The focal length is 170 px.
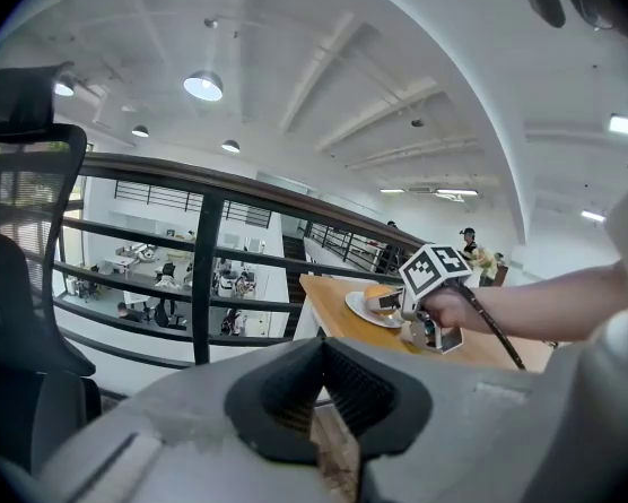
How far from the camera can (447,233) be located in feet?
13.686

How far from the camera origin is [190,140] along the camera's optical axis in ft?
13.092

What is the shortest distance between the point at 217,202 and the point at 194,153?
19.091 feet

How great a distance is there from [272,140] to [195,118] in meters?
2.549

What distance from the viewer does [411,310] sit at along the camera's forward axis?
0.247 metres

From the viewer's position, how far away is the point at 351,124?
357.0cm

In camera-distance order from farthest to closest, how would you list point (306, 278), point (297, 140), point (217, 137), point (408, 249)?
point (297, 140), point (217, 137), point (408, 249), point (306, 278)

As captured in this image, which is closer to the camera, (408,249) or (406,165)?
(408,249)

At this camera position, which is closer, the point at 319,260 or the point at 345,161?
the point at 319,260

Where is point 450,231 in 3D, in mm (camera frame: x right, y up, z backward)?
(3914, 590, -4131)

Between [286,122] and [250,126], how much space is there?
1.255 m

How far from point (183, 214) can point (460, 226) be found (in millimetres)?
8190

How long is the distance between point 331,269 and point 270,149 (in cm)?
566.7

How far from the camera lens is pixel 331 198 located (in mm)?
6288

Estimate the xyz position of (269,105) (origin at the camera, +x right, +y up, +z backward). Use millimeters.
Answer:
(-1180, 3853, -3625)

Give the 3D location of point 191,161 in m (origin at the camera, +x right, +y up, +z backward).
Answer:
(-3.777, 2.793, -4.244)

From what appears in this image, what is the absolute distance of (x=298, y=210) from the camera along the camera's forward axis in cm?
51.7

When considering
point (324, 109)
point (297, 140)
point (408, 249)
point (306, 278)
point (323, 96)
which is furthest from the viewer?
point (297, 140)

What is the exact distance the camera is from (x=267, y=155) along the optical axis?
5.029 meters

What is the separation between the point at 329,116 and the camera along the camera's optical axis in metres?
3.674

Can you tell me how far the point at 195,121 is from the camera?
12.560ft

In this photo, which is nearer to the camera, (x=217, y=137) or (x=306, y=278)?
(x=306, y=278)

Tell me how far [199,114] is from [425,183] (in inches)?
285.64
